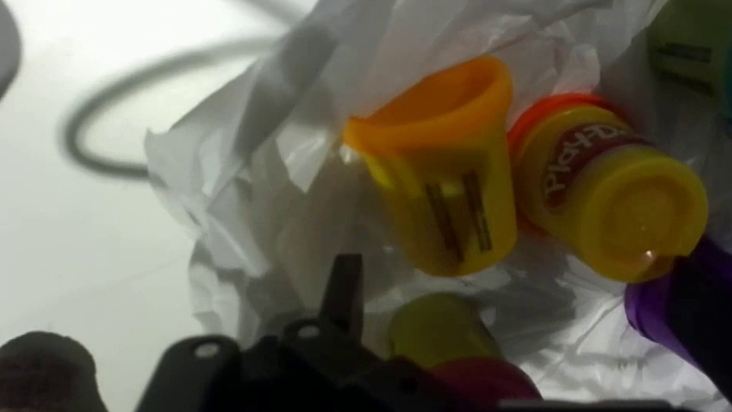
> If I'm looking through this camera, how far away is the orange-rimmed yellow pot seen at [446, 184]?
I'd say 15.5 cm.
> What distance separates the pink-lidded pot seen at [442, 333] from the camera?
Around 19.0 cm.
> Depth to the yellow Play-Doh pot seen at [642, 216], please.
The yellow Play-Doh pot seen at [642, 216] sits about 15.2 cm away.
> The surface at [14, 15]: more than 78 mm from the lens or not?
Yes
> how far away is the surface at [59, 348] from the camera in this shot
It's about 20.9 cm away.
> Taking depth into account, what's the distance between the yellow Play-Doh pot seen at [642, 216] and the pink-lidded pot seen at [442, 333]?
Just about 7.4 cm.
